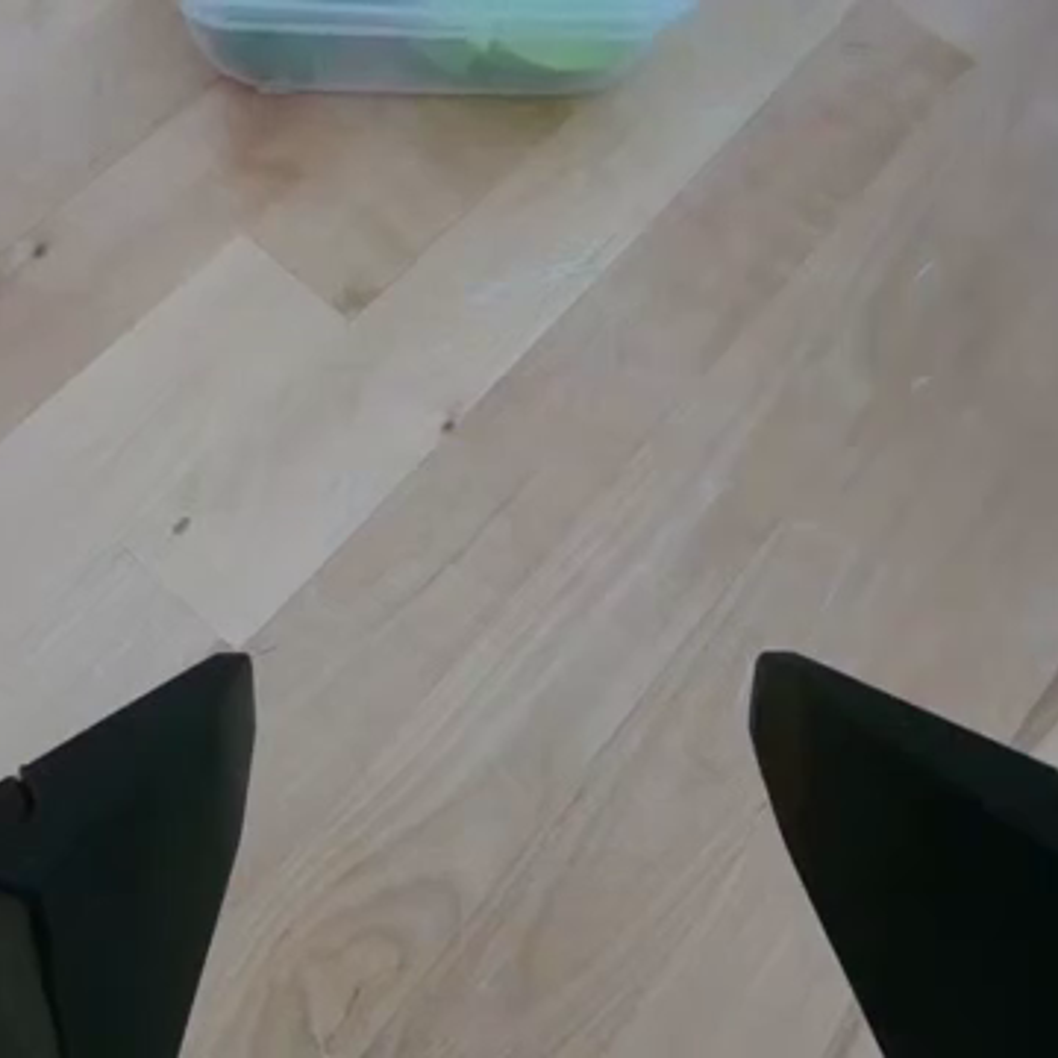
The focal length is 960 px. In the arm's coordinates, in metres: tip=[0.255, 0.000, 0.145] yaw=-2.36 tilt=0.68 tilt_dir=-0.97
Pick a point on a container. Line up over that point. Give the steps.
Container: at (389, 48)
Going straight down, the gripper lands at: (380, 786)
Error right in the picture ≈ -0.004 m
Error up in the picture ≈ 0.218 m
Picture right, in the arm's axes = (cos(yaw), sin(yaw)) = (cos(-2.36), sin(-2.36)) = (-0.710, -0.704)
Picture up, in the arm's axes = (-sin(yaw), cos(yaw)) = (0.704, -0.710)
Move = error right × picture right + error up × picture up = -0.004 × (-0.710, -0.704) + 0.218 × (0.704, -0.710) = (0.156, -0.152) m
Target = tip + move = (0.255, 0.000) + (0.156, -0.152) = (0.411, -0.152) m
Length of the move = √(0.156² + (-0.152)²) = 0.218 m
Already lined up (within 0.02 m)? 0.218 ≥ 0.02, so no
